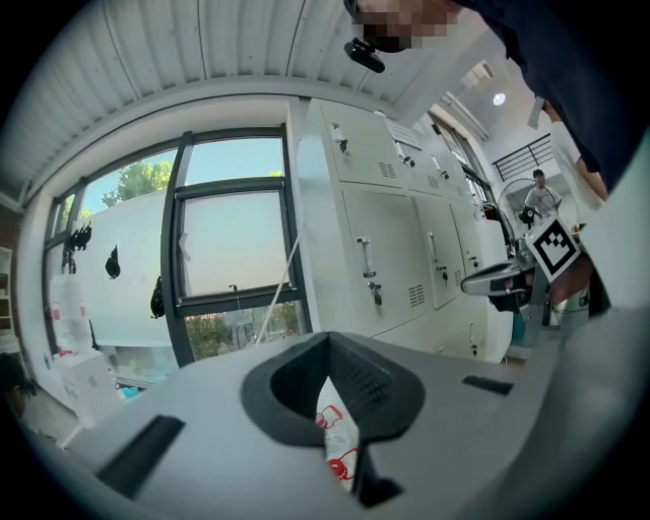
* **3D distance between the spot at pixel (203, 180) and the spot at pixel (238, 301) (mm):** 998
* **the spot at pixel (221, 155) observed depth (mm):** 1028
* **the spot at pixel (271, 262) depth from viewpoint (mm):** 1012
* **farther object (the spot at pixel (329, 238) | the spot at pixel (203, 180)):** spot at pixel (203, 180)
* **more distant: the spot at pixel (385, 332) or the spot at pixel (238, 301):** spot at pixel (238, 301)
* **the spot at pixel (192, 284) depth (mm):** 832
